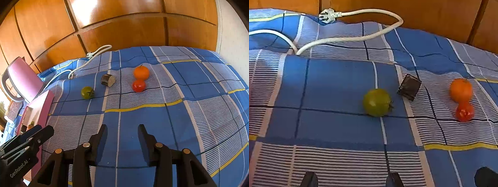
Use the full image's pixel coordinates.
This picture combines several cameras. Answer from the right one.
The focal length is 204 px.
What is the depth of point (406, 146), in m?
0.216
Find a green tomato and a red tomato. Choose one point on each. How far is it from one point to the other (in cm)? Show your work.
Green tomato: at (377, 101), depth ≈ 22.5 cm
Red tomato: at (465, 111), depth ≈ 24.1 cm
Difference across the image ≈ 12.3 cm
Depth difference = 24.1 - 22.5 = 1.6 cm
Total distance = √(difference across the image² + depth difference²) = √(12.3² + 1.6²) = 12.4 cm
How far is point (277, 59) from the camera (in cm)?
26.3
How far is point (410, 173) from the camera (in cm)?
19.3
